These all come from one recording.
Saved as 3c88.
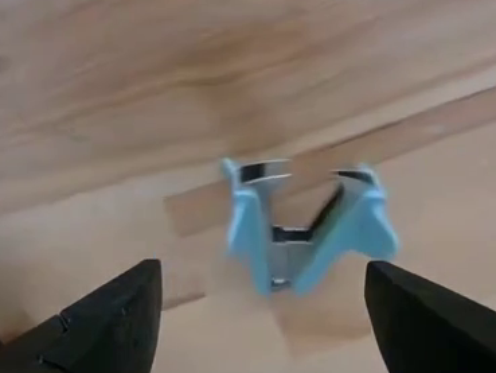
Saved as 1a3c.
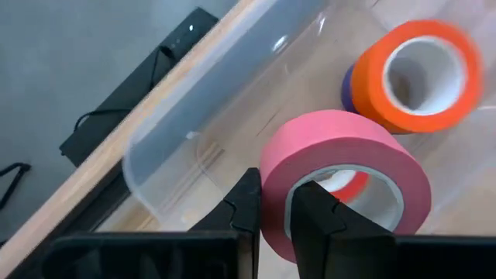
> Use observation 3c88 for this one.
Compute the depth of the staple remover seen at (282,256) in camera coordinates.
The camera is 150 mm from the staple remover seen at (282,256).
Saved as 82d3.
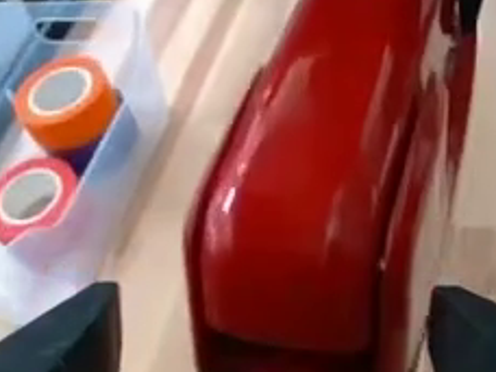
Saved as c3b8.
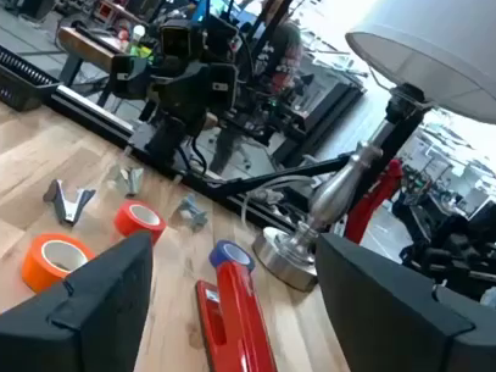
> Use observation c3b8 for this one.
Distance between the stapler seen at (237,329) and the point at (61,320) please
Estimated: 340 mm.
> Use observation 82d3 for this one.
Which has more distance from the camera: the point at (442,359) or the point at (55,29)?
The point at (55,29) is the more distant one.
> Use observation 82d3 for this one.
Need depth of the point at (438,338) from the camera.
The point at (438,338) sits about 106 mm away.
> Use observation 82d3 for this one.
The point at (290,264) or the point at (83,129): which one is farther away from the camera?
The point at (83,129).
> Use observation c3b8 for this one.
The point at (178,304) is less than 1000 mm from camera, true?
Yes.
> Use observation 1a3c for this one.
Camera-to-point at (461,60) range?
Looks like 133 mm.
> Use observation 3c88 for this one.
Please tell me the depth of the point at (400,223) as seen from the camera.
Roughly 174 mm.
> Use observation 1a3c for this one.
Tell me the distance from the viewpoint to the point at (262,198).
The point at (262,198) sits about 89 mm away.
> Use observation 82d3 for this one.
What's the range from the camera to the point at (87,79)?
Somewhere near 450 mm.
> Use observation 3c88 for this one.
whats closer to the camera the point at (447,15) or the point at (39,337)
The point at (39,337) sits closer.
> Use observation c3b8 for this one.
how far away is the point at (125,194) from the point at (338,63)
I'd say 3723 mm.
